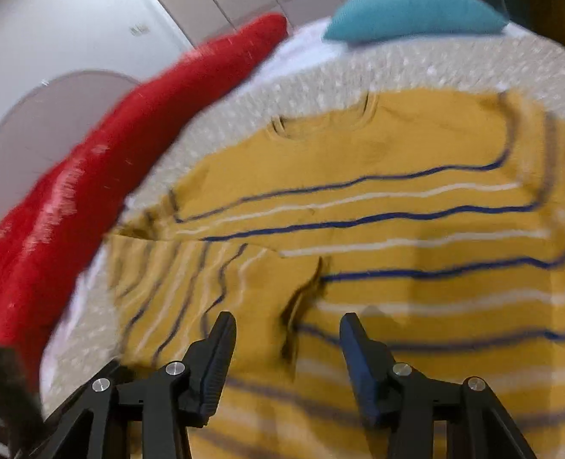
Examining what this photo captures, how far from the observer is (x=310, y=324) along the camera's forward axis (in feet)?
0.485

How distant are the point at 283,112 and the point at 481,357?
0.369 m

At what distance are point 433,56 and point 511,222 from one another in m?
0.347

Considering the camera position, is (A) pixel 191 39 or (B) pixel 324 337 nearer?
(B) pixel 324 337

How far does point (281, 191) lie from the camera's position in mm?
244

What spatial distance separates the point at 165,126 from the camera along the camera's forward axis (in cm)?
54.0

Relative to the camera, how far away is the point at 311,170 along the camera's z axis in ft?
0.793

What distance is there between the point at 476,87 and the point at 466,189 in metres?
0.194

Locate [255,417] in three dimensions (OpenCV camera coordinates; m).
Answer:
(-0.016, 0.103, 0.118)

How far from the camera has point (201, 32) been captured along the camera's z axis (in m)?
1.518

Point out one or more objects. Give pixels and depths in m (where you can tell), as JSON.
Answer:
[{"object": "folded sleeve", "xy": [189, 280]}, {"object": "sweater", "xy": [398, 220], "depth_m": 0.164}]

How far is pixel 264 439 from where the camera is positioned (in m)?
0.106

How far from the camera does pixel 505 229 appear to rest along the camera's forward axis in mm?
115

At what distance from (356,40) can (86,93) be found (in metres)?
1.395

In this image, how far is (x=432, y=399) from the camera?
56 mm

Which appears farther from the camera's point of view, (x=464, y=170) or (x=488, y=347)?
(x=464, y=170)

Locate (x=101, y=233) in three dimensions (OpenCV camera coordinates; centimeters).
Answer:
(-35.8, 0.1, 43.4)

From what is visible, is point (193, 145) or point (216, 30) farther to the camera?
point (216, 30)
